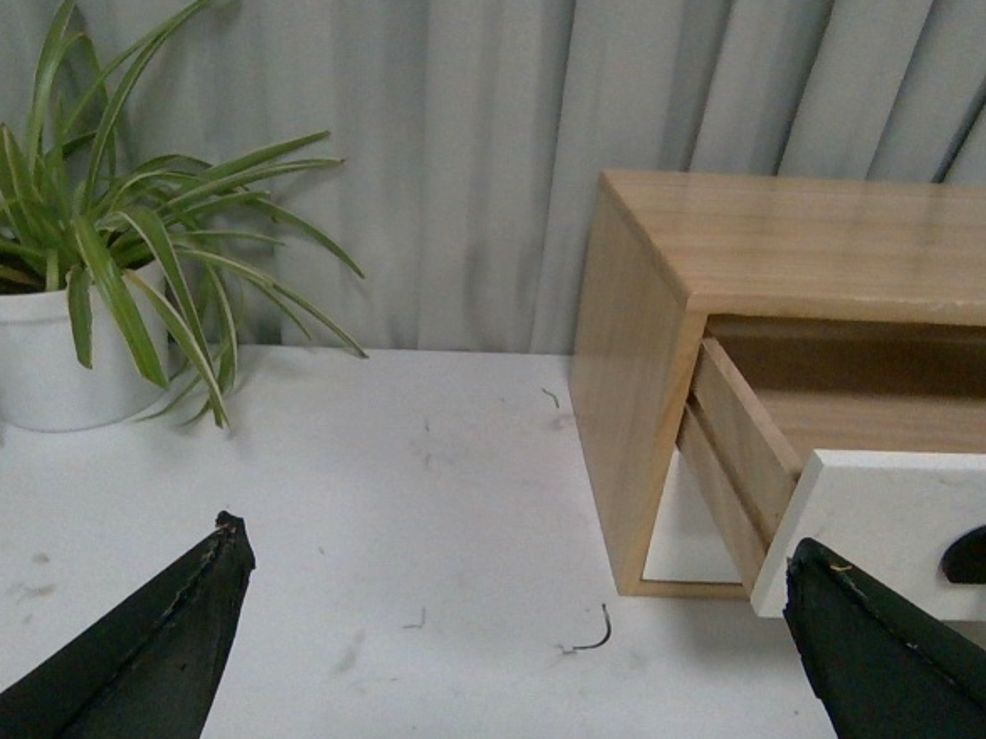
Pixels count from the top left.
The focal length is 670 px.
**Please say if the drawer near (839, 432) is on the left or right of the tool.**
right

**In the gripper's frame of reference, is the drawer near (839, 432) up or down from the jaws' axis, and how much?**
5.5 inches down

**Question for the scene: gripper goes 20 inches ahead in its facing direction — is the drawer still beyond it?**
no

